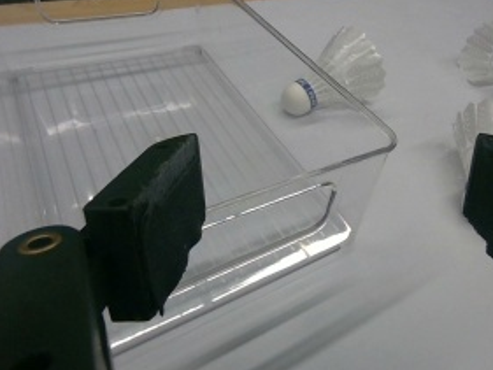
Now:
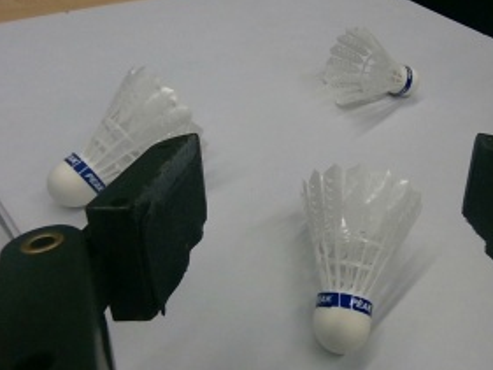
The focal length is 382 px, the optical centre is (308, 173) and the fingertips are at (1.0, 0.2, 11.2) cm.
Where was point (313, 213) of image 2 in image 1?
[466, 131]
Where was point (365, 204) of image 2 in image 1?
out of view
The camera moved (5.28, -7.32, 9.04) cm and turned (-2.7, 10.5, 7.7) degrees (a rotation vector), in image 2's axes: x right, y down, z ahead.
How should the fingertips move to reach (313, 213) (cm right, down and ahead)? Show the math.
In image 1: (466, 131)
Lens distortion: small
Without the rotation = (466, 131) rotated by (2.7, -10.5, -7.7) degrees = (382, 100)
Shift in y = 100 - 213 = -113 px
Pixels from centre = 100 - 173 = -73 px
Depth = (focal length × move down - pixels from centre × move ahead) / shift = (382 × (-7.32) - (-73) × 9.04) / (-113) = (-2796.24 - (-659.92)) / (-113) = -2136.32 / (-113) = 18.9 cm
Right of the camera = (x - centre x) × depth / focal length = (313 - 308) × 18.9 / 382 = 0.2 cm
Down from the camera = (y - centre y) × depth / focal length = (213 - 173) × 18.9 / 382 = 2.0 cm
Offset = (right, down, depth) - fingertips = (0.2, 2.0, 18.9) - (1.0, 0.2, 11.2) = (-0.8, 1.8, 7.7) cm
If I closed now, would that point be between the fingertips? no
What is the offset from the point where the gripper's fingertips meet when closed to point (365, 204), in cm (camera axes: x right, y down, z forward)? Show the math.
In image 1: out of view, so can't triangulate
Depth by eye ≈ 18.1 cm
Right of the camera = (x - centre x) × depth / focal length = (365 - 308) × 18.1 / 382 = 2.7 cm
Down from the camera = (y - centre y) × depth / focal length = (204 - 173) × 18.1 / 382 = 1.5 cm
Offset = (right, down, depth) - fingertips = (2.7, 1.5, 18.1) - (1.0, 0.2, 11.2) = (1.7, 1.3, 6.9) cm
If I closed now, would that point be between the fingertips? no
